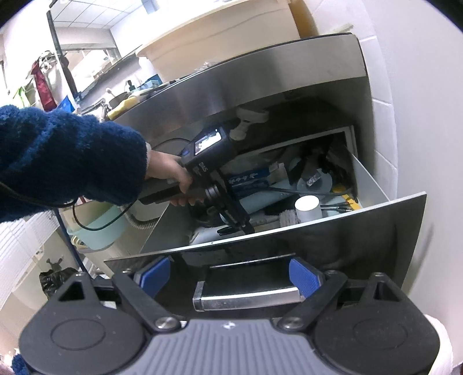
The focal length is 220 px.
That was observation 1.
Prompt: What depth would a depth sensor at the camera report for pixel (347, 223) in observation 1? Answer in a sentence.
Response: The depth of pixel (347, 223) in observation 1 is 18.6 centimetres.

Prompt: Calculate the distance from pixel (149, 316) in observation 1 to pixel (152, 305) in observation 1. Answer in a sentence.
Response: The direct distance between pixel (149, 316) in observation 1 and pixel (152, 305) in observation 1 works out to 0.6 centimetres.

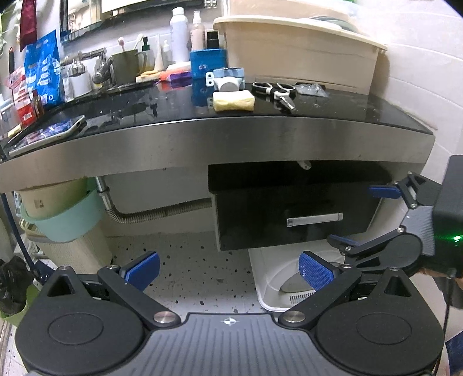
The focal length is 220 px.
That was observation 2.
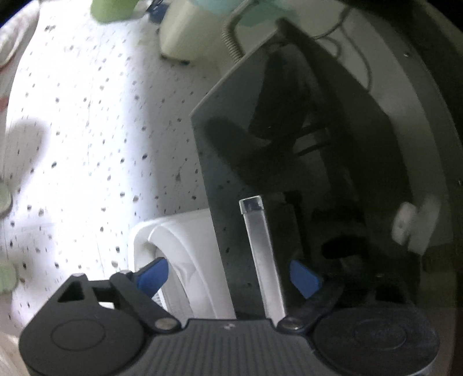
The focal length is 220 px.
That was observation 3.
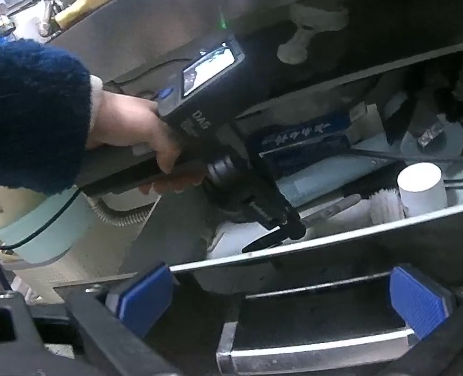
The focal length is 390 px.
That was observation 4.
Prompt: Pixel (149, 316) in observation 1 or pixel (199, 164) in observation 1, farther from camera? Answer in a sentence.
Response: Comparing how far pixel (149, 316) in observation 1 and pixel (199, 164) in observation 1 are from the camera, the farther is pixel (199, 164) in observation 1.

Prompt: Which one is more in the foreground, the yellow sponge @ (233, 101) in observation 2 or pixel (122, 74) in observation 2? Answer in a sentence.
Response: Of the yellow sponge @ (233, 101) in observation 2 and pixel (122, 74) in observation 2, the one in front from the camera's view is the yellow sponge @ (233, 101) in observation 2.

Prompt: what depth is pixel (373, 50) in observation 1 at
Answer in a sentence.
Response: From the look of it, pixel (373, 50) in observation 1 is 18.3 centimetres from the camera.

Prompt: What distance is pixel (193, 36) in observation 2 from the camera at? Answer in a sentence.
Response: From the lens, pixel (193, 36) in observation 2 is about 56.1 centimetres away.

